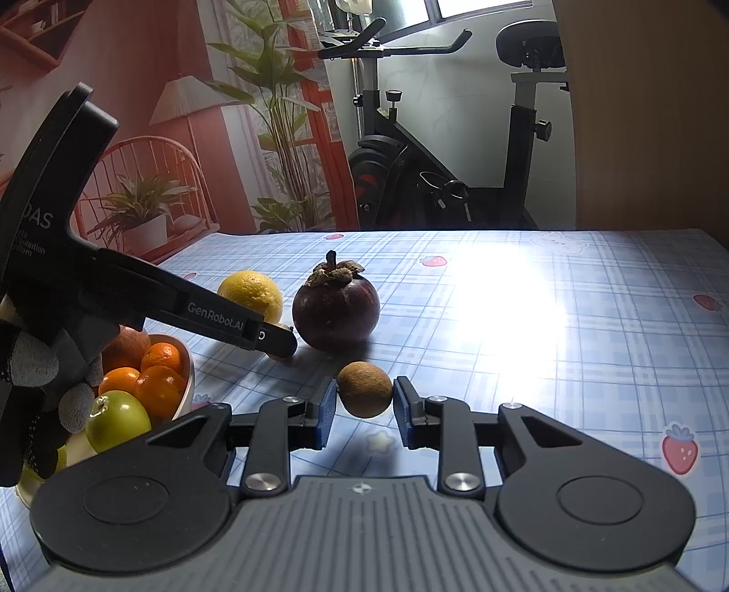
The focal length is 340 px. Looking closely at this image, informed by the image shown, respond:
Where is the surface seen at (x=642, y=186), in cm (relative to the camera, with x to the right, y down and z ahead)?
(36.9, -15.2, 31.6)

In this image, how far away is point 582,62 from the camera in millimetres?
290

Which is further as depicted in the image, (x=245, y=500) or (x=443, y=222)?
(x=443, y=222)

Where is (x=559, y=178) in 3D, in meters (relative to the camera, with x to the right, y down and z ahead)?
(0.663, -0.415, 0.952)

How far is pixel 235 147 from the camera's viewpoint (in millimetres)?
892

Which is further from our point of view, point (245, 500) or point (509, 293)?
point (509, 293)

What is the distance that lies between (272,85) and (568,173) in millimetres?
992

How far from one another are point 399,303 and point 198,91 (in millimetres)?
921

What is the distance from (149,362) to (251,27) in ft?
3.506

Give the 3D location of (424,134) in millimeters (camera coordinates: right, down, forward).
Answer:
(251, -676, 1242)

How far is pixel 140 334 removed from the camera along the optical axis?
0.232m

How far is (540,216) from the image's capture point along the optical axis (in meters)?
1.068

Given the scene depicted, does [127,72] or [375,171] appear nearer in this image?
[127,72]

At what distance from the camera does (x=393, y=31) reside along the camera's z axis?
1.194 metres

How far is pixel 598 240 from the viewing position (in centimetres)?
29.9

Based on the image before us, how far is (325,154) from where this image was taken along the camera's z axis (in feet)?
3.512

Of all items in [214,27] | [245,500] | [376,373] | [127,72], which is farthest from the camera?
[214,27]

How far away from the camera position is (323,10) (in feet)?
4.183

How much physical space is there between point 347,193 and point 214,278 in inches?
32.67

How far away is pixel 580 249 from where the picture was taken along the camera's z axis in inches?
11.30

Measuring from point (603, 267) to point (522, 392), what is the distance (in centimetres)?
17.4

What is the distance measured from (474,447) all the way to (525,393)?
0.382ft

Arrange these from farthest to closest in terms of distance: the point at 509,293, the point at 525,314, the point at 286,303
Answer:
1. the point at 286,303
2. the point at 509,293
3. the point at 525,314
